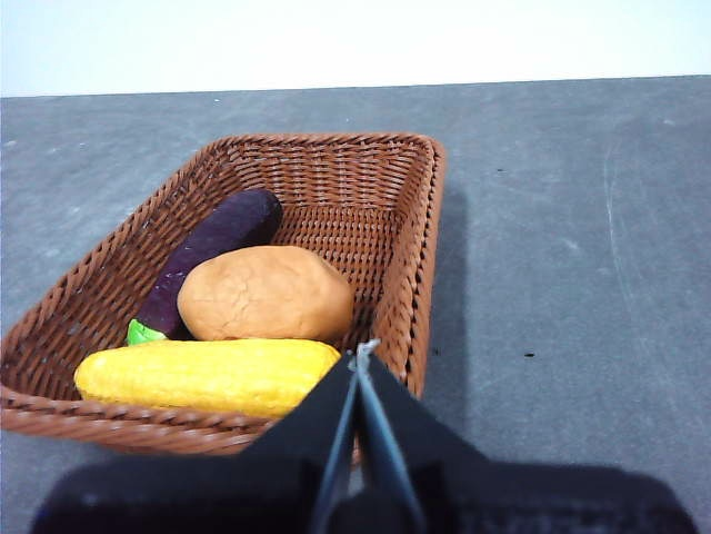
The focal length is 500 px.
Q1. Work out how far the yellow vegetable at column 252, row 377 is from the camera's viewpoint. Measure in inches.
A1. The depth is 8.4 in.

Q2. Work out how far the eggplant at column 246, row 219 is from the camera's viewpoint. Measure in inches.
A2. The depth is 13.1 in.

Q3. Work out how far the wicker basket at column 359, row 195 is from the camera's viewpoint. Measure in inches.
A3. The depth is 16.0 in.

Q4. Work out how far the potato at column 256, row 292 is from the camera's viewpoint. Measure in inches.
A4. The depth is 9.4 in.

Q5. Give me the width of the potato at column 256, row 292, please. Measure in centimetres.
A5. I'd say 4.7 cm.

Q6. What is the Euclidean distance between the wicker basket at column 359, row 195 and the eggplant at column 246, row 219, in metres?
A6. That's roughly 0.108 m.

